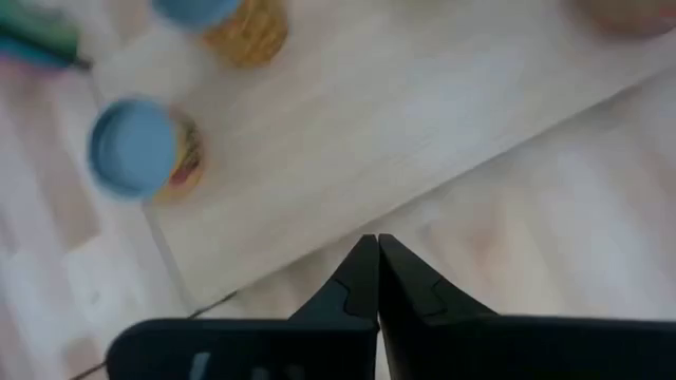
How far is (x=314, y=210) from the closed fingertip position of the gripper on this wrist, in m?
0.115

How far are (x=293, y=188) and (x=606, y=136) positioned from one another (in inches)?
8.50

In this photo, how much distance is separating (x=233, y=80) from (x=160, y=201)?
9.9 cm

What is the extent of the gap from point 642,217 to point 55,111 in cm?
48.2

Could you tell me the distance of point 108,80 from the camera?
9.91 inches

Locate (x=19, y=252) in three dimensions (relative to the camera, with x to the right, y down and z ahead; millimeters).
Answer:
(-298, 55, 313)

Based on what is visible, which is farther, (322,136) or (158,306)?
(158,306)

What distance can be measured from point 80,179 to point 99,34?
0.438 feet

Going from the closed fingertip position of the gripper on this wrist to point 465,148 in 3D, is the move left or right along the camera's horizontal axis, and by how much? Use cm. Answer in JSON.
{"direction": "right", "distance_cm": 6.3}

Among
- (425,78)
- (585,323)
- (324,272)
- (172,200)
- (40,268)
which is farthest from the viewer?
(40,268)

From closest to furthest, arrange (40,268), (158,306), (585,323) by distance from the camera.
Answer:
(585,323), (158,306), (40,268)

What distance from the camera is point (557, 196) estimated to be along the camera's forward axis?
0.775 ft

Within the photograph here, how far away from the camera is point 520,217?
24.0 cm

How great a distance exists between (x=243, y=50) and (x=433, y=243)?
0.181 meters

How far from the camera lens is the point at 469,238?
0.804 feet

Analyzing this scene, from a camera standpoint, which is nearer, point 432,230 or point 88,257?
point 432,230

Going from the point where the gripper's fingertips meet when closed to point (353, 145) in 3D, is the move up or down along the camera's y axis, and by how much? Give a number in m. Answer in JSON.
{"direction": "up", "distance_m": 0.049}

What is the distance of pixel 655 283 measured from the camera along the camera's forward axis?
0.223 metres

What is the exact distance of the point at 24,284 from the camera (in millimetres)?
311

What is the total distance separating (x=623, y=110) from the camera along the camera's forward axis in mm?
231

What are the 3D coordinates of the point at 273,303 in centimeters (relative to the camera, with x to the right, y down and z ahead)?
(-5.4, 8.7, 26.9)

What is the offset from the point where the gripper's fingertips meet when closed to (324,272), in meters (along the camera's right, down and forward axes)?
(-0.024, 0.043, 0.153)

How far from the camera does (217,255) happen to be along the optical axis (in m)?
0.231

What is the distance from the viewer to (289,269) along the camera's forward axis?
0.267 meters

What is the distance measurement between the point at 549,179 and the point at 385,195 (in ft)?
0.397

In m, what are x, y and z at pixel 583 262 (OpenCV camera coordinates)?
(0.164, 0.047, 0.231)

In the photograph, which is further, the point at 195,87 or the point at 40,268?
the point at 40,268
